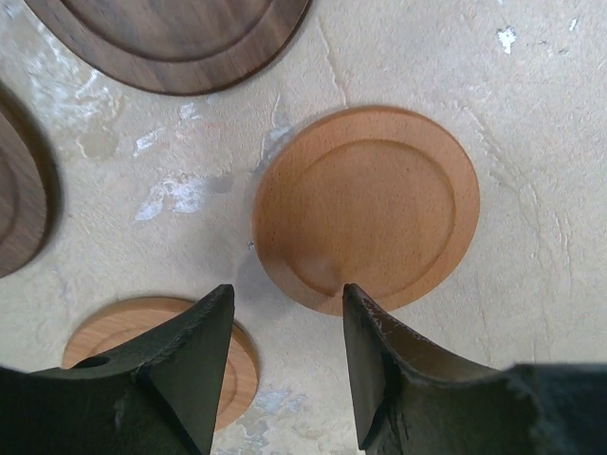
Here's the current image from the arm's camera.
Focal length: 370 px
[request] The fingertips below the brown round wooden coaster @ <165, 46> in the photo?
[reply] Yes.
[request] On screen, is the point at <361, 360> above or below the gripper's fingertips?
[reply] The point at <361, 360> appears below the gripper's fingertips in the picture.
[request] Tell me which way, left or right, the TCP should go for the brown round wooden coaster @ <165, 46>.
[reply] Going by the photo, left.
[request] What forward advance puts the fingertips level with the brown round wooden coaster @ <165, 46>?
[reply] 35 mm more.
